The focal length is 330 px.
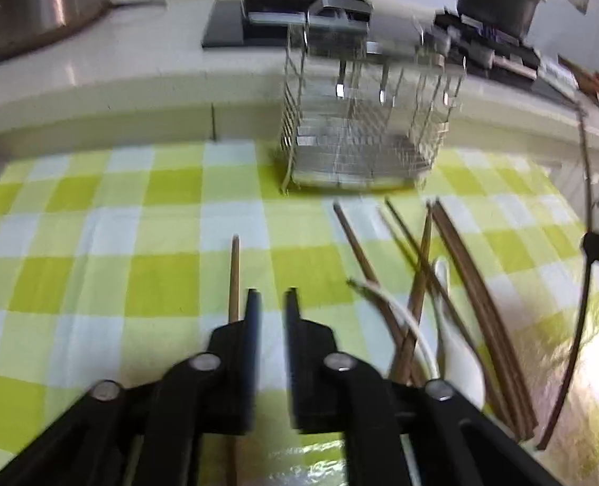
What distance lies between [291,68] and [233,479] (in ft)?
1.104

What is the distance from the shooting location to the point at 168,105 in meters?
0.291

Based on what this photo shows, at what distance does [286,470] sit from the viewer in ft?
0.523

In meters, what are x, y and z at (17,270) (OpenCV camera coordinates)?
(-0.249, 0.030, 0.210)

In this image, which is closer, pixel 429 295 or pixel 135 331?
pixel 135 331

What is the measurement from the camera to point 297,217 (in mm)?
296

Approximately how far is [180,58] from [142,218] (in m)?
0.180

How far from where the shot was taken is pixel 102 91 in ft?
0.849

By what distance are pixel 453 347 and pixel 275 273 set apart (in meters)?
0.148

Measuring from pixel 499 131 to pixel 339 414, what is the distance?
0.491 metres

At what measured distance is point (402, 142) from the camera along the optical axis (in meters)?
0.283

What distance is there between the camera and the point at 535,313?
0.252 metres

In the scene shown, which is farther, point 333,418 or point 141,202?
point 141,202

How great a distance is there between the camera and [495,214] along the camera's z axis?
34.0 cm

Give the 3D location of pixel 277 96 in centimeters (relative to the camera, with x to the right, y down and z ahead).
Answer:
(-2.0, -14.8, 30.9)

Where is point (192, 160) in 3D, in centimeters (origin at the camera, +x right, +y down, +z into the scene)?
(-11.5, -8.9, 33.3)

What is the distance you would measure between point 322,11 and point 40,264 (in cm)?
52.1

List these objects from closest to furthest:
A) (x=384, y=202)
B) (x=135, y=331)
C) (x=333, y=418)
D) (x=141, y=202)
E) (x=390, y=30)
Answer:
(x=333, y=418) < (x=135, y=331) < (x=141, y=202) < (x=384, y=202) < (x=390, y=30)

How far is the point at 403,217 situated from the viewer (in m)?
0.313

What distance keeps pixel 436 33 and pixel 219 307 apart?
480 millimetres

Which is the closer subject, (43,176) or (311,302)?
(311,302)

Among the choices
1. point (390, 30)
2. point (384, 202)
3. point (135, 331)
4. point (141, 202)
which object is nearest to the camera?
point (135, 331)

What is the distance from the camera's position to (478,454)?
0.054m
